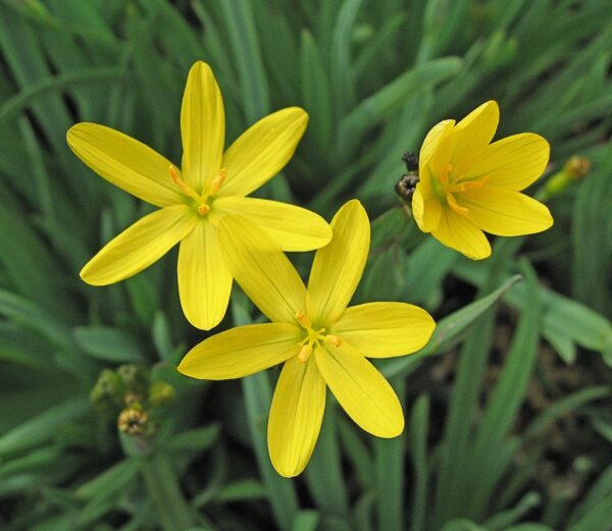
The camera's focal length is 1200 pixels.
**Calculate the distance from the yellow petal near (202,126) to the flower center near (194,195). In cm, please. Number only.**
0.8

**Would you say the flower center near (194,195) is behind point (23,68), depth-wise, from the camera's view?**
No.

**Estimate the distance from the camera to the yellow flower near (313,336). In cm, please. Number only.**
13.5

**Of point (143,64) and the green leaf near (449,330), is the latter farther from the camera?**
No.

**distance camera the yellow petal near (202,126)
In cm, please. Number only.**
14.1

